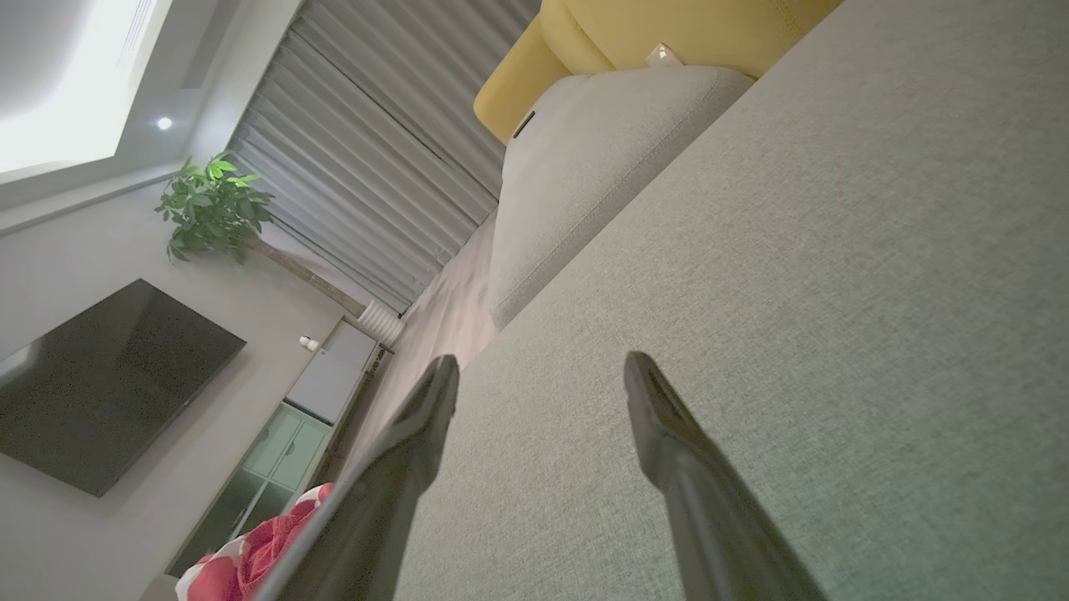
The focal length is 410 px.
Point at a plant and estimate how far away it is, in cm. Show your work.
Location: (214, 204)
Edges: (180, 259), (238, 173)
Apparent span = √((238 − 180)² + (259 − 173)²) = 104 px
Real span ≈ 78.1 cm
Distance = focal length × real span ÷ apparent span = 410 × 78.1 ÷ 104 = 307.9 cm
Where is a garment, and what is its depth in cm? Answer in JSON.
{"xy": [251, 555], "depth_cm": 44.0}
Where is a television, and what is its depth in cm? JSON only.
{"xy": [101, 383], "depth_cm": 200.8}
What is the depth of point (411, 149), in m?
3.618
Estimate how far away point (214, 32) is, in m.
2.915
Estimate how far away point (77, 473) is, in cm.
172.0
